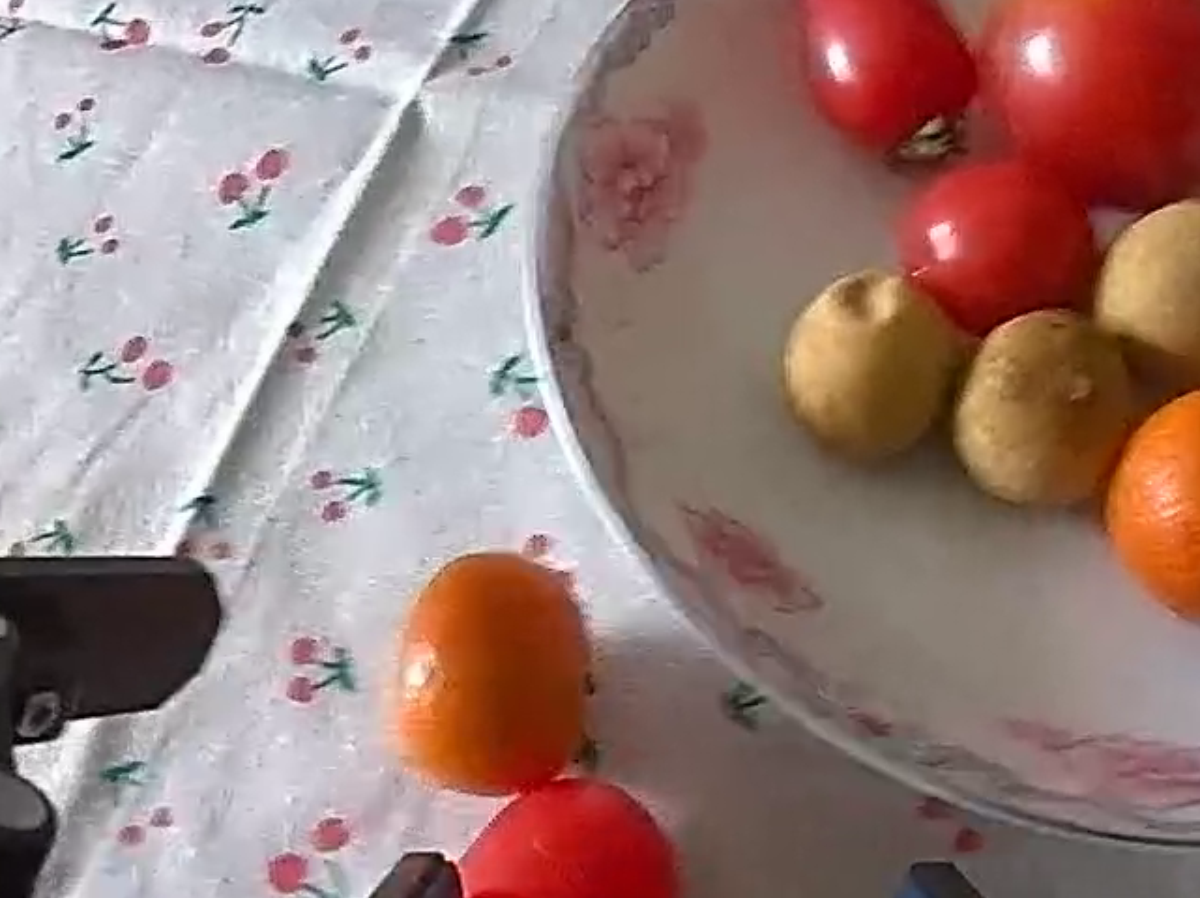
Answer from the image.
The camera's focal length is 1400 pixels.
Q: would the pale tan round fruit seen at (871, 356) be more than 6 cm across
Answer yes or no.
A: no
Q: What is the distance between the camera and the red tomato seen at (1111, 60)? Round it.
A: about 19 cm
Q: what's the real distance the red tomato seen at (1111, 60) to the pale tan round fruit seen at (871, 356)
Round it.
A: about 6 cm
